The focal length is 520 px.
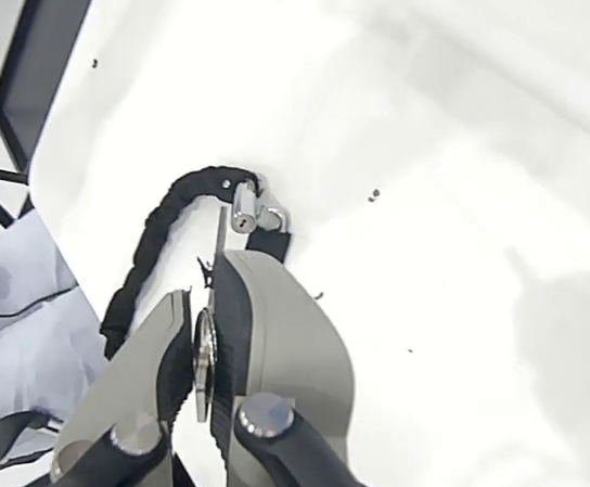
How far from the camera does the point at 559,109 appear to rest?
271 millimetres

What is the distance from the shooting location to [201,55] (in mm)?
487

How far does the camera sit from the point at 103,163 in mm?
572

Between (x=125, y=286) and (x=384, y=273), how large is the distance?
0.270 metres

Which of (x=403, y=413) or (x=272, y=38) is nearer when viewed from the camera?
(x=403, y=413)

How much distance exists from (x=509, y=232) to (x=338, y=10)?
0.206 metres

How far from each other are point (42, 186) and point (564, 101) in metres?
0.608

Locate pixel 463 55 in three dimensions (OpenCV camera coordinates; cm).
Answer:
(10.0, -11.3, 33.9)

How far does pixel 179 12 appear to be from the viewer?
0.513 meters

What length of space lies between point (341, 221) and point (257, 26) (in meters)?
0.190

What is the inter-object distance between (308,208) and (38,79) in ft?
3.358

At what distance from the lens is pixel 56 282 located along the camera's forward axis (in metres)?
0.780

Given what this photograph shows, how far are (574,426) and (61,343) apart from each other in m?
0.647

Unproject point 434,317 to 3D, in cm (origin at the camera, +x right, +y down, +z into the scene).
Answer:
(8.4, 4.7, 33.1)

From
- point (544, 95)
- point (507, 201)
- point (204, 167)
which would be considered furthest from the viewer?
point (204, 167)

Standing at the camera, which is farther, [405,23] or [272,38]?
[272,38]

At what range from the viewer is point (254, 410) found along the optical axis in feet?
0.282

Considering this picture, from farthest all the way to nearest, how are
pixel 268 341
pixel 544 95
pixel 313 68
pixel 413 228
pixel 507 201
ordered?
pixel 313 68 → pixel 413 228 → pixel 507 201 → pixel 544 95 → pixel 268 341

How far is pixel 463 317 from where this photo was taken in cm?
32.0

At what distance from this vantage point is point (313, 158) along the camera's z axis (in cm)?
39.9

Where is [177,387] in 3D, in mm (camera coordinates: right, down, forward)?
(-25, 30, 105)

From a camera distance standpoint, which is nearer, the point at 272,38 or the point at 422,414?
the point at 422,414

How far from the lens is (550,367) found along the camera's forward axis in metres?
0.290
